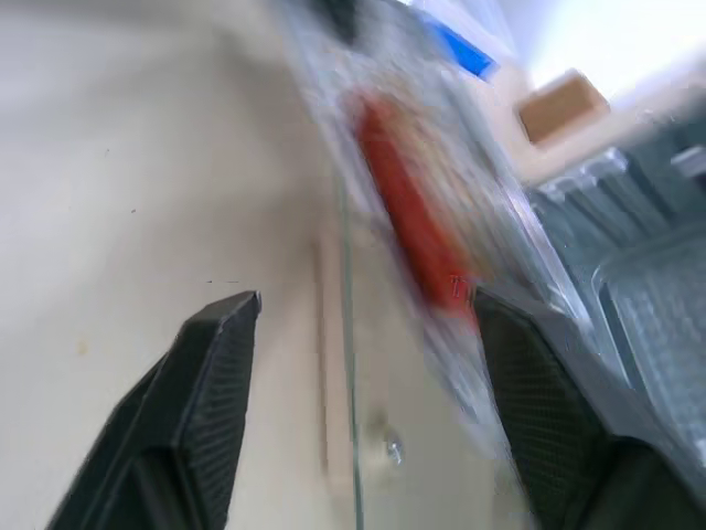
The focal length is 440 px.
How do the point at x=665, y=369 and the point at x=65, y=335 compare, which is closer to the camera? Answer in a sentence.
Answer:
Out of the point at x=665, y=369 and the point at x=65, y=335, closest to the camera is the point at x=65, y=335.
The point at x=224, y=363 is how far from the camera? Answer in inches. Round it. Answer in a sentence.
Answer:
Along the camera's viewing axis, the point at x=224, y=363 is 3 inches out.
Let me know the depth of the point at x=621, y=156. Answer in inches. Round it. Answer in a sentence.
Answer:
The point at x=621, y=156 sits 11 inches from the camera.
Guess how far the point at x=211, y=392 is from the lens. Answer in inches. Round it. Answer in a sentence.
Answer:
The range from the camera to the point at x=211, y=392 is 3 inches.
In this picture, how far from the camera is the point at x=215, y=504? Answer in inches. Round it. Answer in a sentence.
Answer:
The range from the camera to the point at x=215, y=504 is 3 inches.
